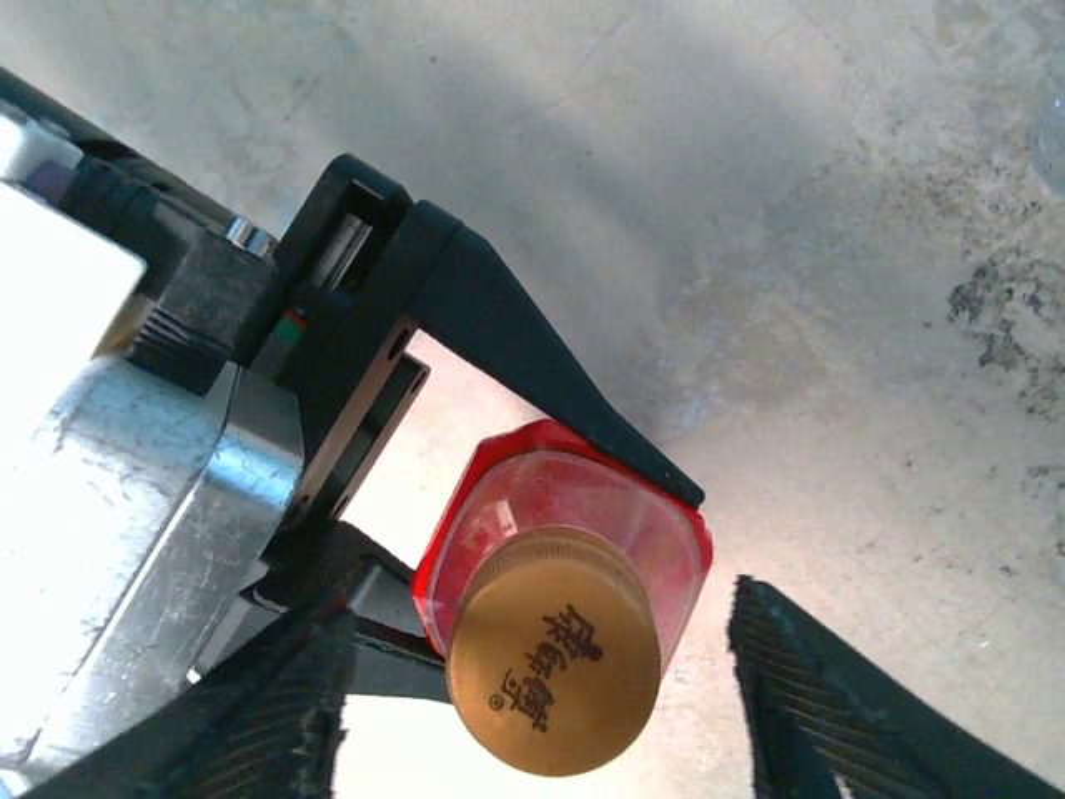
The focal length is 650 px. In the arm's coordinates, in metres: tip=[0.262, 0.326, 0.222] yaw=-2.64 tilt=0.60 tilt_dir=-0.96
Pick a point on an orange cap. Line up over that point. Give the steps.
Orange cap: at (551, 671)
Where the gripper would land: (542, 618)
Error right in the image ≈ 0.002 m
Error up in the image ≈ -0.005 m
Image right, in the arm's axes = (cos(yaw), sin(yaw)) = (cos(-2.64), sin(-2.64)) = (-0.877, -0.481)
Image up, in the arm's axes = (-sin(yaw), cos(yaw)) = (0.481, -0.877)
Move = error right · image right + error up · image up = 0.002 · (-0.877, -0.481) + (-0.005) · (0.481, -0.877) = (-0.004, 0.003) m
Target = tip + move = (0.262, 0.326) + (-0.004, 0.003) = (0.258, 0.329) m
Length of the move = √((-0.004)² + 0.003²) = 0.005 m
Already lined up (within 0.02 m)? 0.005 < 0.02, so yes
